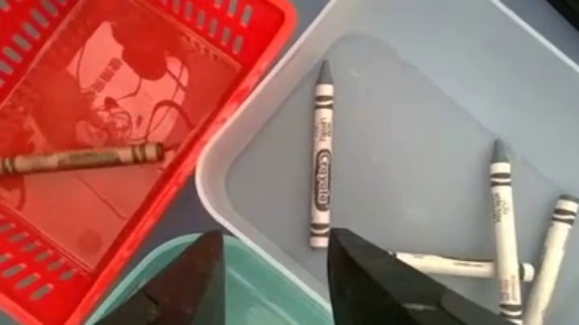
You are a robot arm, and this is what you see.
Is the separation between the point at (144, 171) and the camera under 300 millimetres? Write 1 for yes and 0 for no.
1

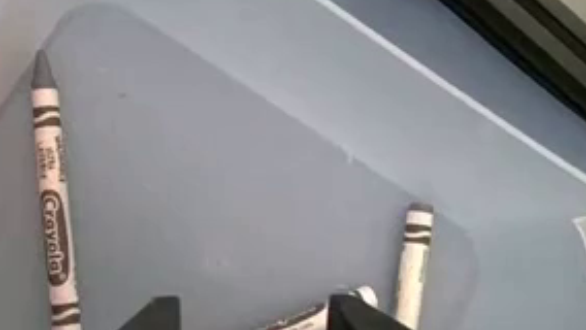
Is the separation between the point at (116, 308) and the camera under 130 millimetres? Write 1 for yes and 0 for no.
0

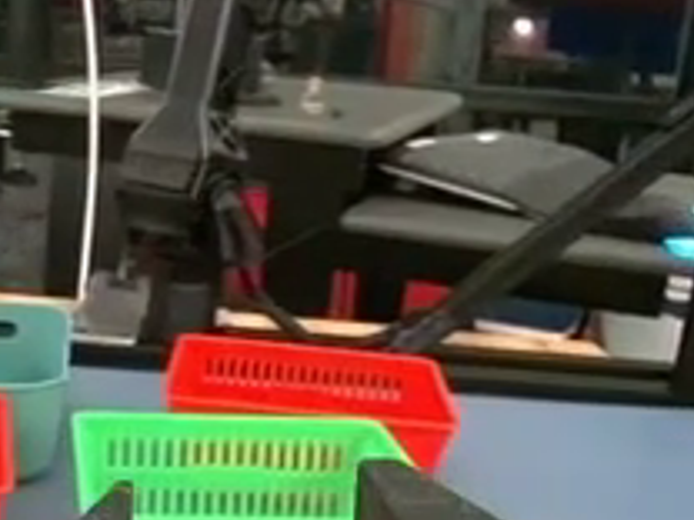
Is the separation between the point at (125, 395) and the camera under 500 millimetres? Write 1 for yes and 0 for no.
0

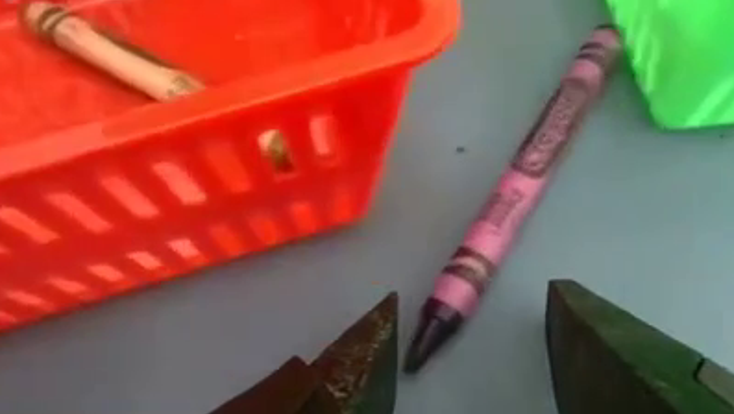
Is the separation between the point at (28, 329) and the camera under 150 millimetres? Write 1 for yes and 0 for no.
1

